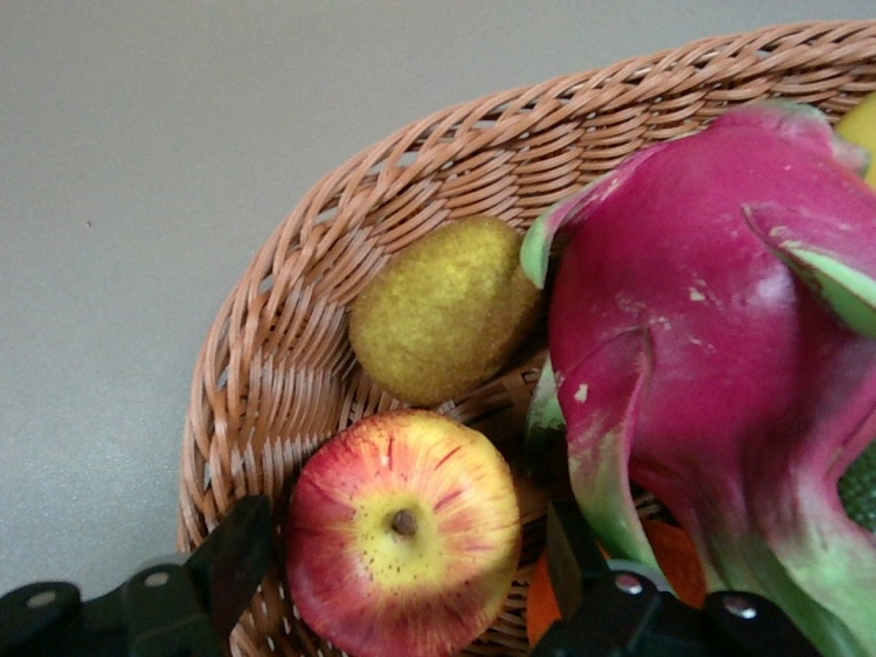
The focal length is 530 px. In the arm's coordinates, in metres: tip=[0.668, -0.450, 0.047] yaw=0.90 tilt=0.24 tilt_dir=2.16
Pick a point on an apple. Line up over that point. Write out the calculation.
Apple: pixel (401, 534)
Spot straight below the gripper: (408, 534)
Gap right in the picture ≈ -0.002 m
Gap up in the picture ≈ 0.005 m
Picture right, in the arm's axes = (cos(yaw), sin(yaw)) = (cos(0.90), sin(0.90)) = (0.622, 0.783)
Picture up, in the arm's axes = (-sin(yaw), cos(yaw)) = (-0.783, 0.622)
Move = gap right × picture right + gap up × picture up = -0.002 × (0.622, 0.783) + 0.005 × (-0.783, 0.622) = (-0.005, 0.002) m
Target = tip + move = (0.668, -0.450) + (-0.005, 0.002) = (0.663, -0.448) m
Distance to move = √((-0.005)² + 0.002²) = 0.005 m
Lined up to begin with (within 0.02 m)? 0.005 < 0.02, so yes
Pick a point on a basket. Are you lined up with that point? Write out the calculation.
Basket: pixel (260, 398)
Spot straight below the gripper: (408, 534)
Gap right in the picture ≈ -0.044 m
Gap up in the picture ≈ 0.042 m
Picture right, in the arm's axes = (cos(yaw), sin(yaw)) = (cos(0.90), sin(0.90)) = (0.622, 0.783)
Picture up, in the arm's axes = (-sin(yaw), cos(yaw)) = (-0.783, 0.622)
Move = gap right × picture right + gap up × picture up = -0.044 × (0.622, 0.783) + 0.042 × (-0.783, 0.622) = (-0.060, -0.008) m
Target = tip + move = (0.668, -0.450) + (-0.060, -0.008) = (0.608, -0.458) m
Distance to move = √((-0.060)² + (-0.008)²) = 0.061 m
Lined up (within 0.02 m)? 0.061 ≥ 0.02, so no
